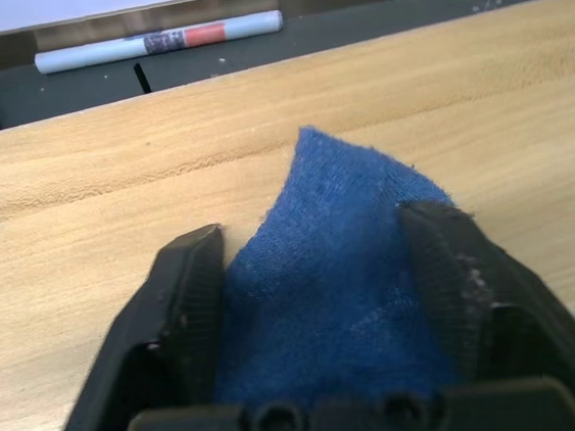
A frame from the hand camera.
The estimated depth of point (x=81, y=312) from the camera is 0.103 meters.
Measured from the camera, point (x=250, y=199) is 0.114 meters away.
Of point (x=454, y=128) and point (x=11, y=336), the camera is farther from point (x=454, y=128).
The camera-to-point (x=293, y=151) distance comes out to 0.119 meters.
